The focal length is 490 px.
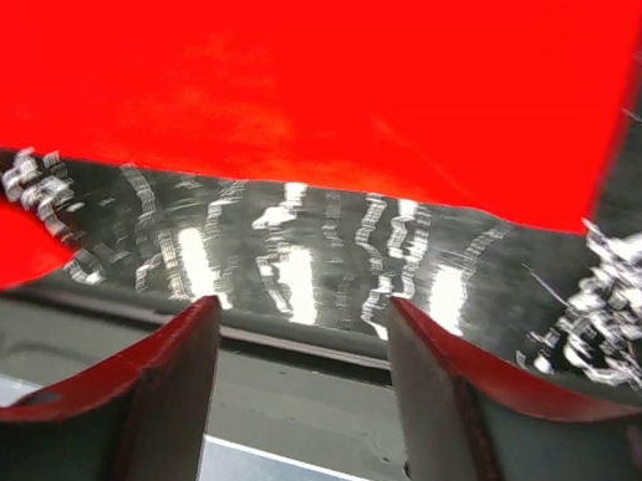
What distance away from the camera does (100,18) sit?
209 millimetres

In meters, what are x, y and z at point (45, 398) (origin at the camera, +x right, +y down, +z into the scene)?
(-0.044, 0.025, 0.075)

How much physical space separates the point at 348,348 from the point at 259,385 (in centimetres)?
8.5

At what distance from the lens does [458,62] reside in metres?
0.182

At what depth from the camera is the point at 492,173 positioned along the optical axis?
0.204 metres

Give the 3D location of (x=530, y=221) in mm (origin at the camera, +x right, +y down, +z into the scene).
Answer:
(89, -8, 210)

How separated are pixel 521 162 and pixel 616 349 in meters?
0.119

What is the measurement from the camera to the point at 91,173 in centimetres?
27.4

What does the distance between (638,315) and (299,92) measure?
0.187 m

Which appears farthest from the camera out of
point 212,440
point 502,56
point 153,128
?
point 212,440

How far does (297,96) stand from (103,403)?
16.2 cm

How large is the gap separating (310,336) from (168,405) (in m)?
0.215

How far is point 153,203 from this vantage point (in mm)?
275

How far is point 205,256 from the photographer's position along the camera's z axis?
28.8cm

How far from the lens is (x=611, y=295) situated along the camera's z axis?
0.227 meters

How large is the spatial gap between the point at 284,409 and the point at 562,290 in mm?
214

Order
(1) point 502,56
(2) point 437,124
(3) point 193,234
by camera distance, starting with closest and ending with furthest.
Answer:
(1) point 502,56 → (2) point 437,124 → (3) point 193,234

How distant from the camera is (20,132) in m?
0.260

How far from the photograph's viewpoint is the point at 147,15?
7.96 inches

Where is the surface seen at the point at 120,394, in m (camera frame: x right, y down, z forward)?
(-0.032, 0.025, 0.077)

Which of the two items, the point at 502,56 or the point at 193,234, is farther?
the point at 193,234

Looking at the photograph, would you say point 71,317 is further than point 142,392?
Yes

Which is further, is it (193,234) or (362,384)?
(362,384)
